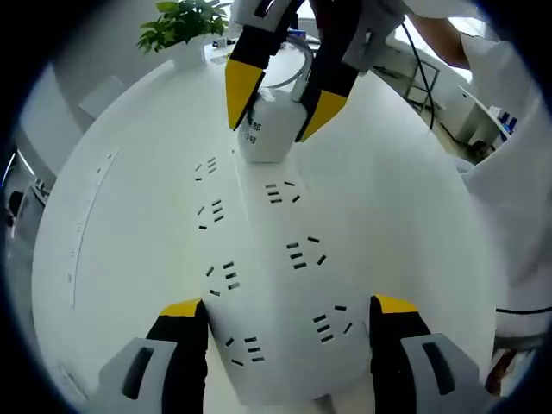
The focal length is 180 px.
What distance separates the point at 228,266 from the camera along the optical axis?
102 mm

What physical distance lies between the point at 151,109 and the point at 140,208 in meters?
0.310

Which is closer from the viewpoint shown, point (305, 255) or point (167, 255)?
point (305, 255)

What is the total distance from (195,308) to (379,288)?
12.8cm

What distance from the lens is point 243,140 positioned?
0.123 meters

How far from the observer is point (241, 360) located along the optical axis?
0.076 m

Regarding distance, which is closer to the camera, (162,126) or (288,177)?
(288,177)

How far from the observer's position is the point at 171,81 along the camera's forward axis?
0.385 meters

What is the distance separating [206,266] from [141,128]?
0.343m

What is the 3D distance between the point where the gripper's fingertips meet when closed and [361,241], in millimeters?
74

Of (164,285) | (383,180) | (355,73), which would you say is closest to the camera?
(355,73)

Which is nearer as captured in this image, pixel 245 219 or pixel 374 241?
pixel 245 219

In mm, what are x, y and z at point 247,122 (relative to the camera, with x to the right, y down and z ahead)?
(-24, -63, 112)

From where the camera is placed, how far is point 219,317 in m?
0.090

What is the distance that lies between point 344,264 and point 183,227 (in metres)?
0.141

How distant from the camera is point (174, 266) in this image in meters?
0.131

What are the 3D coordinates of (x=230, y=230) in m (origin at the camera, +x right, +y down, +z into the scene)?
(-0.034, 0.009, 0.112)

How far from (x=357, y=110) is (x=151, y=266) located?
1.081ft

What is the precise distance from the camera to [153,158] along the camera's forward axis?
0.196 m

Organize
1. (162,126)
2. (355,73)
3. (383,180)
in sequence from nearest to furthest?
(355,73)
(383,180)
(162,126)

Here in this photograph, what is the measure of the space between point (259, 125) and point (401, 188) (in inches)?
6.05

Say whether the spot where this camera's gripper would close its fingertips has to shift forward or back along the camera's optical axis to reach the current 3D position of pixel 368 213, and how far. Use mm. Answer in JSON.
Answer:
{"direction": "forward", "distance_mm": 26}

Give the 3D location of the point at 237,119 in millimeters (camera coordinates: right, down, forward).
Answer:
(-29, -61, 102)

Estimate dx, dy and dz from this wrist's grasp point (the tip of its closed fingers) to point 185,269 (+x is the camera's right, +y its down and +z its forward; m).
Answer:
(-0.078, -0.006, 0.006)

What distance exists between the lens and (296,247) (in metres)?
0.105

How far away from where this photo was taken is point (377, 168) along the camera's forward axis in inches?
6.87

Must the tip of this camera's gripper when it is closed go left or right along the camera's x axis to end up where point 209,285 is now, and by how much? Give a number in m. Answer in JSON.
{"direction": "left", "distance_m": 0.043}
